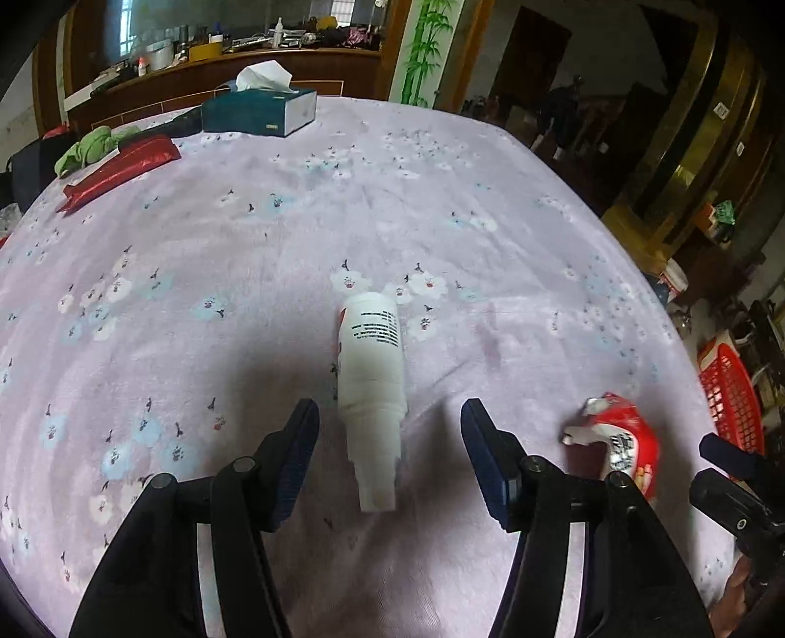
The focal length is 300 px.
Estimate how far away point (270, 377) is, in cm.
14.0
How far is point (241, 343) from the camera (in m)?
0.147
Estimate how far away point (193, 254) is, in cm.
17.4
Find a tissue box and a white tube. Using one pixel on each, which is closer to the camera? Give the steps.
Tissue box: at (257, 111), depth ~ 27.7 cm
White tube: at (372, 397), depth ~ 11.6 cm
Depths: 11.6 < 27.7
Closer to the camera: white tube
